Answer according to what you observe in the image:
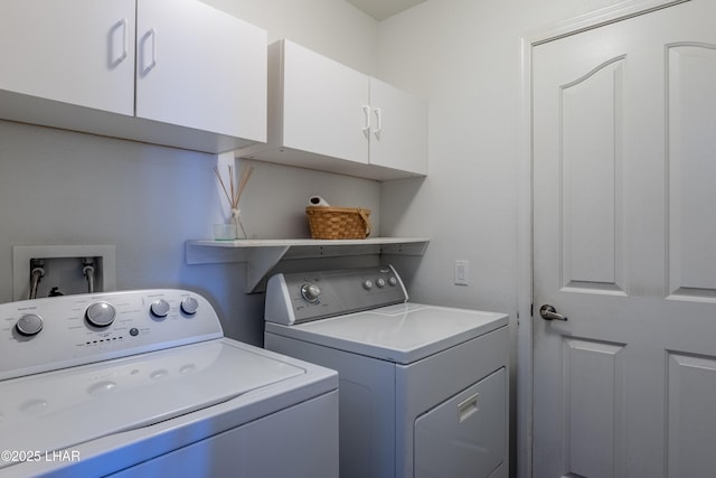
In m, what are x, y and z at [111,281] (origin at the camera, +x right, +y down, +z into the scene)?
(-0.79, 0.14, 1.34)

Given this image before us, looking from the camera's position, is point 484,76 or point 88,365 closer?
point 88,365

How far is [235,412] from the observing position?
845 millimetres

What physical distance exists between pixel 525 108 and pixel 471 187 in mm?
424

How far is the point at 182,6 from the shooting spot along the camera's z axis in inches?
48.0

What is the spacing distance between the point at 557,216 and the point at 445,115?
0.75 metres

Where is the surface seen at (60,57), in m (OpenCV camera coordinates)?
(-0.72, -0.44, 1.00)

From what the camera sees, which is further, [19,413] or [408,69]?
[408,69]

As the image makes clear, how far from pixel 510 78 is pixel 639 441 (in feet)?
5.25

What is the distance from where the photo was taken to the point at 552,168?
1816 millimetres

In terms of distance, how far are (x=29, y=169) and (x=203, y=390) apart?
0.85 m

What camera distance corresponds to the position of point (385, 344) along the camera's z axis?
1299 mm

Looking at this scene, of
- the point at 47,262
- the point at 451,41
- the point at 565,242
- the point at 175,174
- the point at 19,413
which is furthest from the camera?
the point at 451,41

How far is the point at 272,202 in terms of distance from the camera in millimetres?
1836

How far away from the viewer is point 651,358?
5.23 feet

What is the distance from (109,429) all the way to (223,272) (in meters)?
0.95

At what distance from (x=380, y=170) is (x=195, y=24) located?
104 centimetres

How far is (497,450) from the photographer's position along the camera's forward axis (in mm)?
1687

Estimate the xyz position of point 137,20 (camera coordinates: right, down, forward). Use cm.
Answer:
(-60, -59, 113)

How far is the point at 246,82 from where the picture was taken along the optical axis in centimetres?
137

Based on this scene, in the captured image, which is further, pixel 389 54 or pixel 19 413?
pixel 389 54

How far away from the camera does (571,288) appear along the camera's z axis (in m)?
1.79

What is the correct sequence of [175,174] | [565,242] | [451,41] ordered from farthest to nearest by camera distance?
[451,41], [565,242], [175,174]
